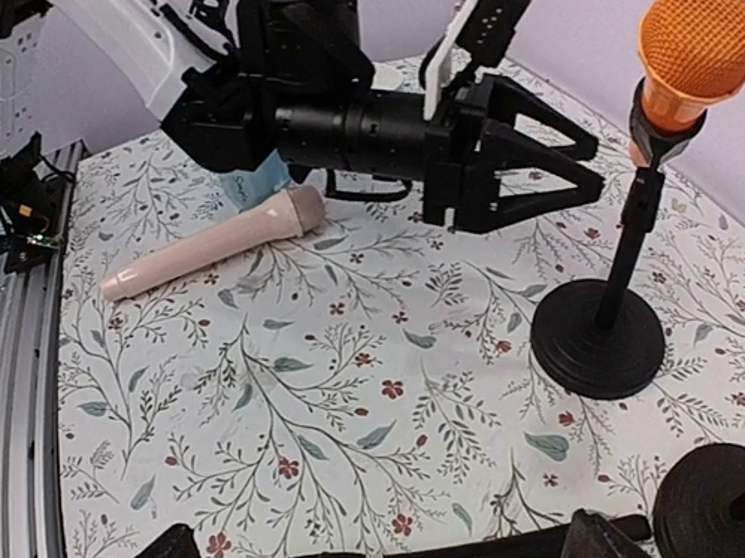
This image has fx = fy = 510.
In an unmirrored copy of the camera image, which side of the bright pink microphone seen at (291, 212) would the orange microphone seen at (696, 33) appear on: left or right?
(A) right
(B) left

(A) right

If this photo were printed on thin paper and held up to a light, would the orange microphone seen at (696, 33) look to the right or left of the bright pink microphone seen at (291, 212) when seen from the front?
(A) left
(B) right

(B) right

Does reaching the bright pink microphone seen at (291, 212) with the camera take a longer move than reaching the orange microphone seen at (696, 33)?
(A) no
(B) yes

(B) yes

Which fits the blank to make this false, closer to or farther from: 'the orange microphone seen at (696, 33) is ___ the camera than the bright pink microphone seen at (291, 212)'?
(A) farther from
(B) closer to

(A) farther from

